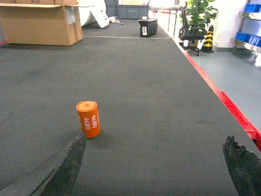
> Could you estimate how far the orange cap at <89, 119> is from the camera, in centimeters? Reply in plain English.
From where the picture was taken, the orange cap at <89, 119> is about 37.7 centimeters away.
> Given the surface at <158, 105> and the surface at <57, 154>, return the one farther from the camera. Reply in plain English.
Comparing the surface at <158, 105> with the surface at <57, 154>, the object at greater depth is the surface at <158, 105>.
> Tell me the distance from the viewpoint to the surface at <163, 172>. [centimeters] Reply in plain English.
The camera is separated from the surface at <163, 172> by 33.3 centimeters.
> From where this photo was taken, how far away is the surface at <46, 166>, in centimeters? Reply in plain English.
The surface at <46, 166> lies at roughly 7.2 centimeters from the camera.
> please estimate depth for the surface at <153, 47>
[centimeters] Reply in plain English.
The surface at <153, 47> is at a depth of 119.4 centimeters.
> In this picture, how far from the camera is the surface at <201, 125>, in centimeters? Reply in plain English.
The surface at <201, 125> lies at roughly 45.6 centimeters from the camera.
